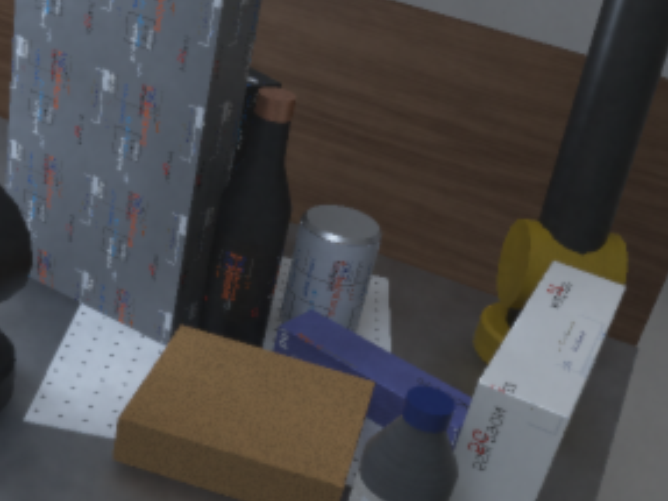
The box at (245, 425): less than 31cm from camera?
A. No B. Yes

A.

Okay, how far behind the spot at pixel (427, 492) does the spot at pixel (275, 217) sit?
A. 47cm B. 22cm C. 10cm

B.

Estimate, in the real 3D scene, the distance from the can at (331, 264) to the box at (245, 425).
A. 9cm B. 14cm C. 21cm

C.

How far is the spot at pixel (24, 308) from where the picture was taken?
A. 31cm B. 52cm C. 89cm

C.

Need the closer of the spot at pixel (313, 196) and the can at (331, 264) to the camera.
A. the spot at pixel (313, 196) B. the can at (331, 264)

B.

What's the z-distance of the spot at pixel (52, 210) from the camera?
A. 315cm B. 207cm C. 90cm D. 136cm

C.

